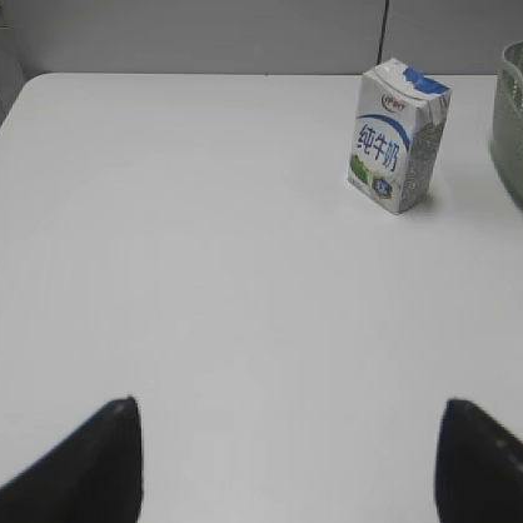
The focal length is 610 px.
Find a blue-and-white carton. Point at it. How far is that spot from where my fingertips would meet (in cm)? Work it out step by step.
Where the fingertips would meet: pixel (289, 448), depth ≈ 12.0 cm
Blue-and-white carton: pixel (403, 105), depth ≈ 46.2 cm
Forward = object depth - fingertip depth = 46.2 - 12.0 = 34.2 cm
Right of the fingertips ≈ 9.2 cm
Down from the fingertips ≈ -16.5 cm
Straight-line distance = √(forward² + right² + down²) = √(34.2² + 9.2² + (-16.5)²) = 39.1 cm
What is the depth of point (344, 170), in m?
0.56
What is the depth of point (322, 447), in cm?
37.9
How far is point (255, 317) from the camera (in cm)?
44.8
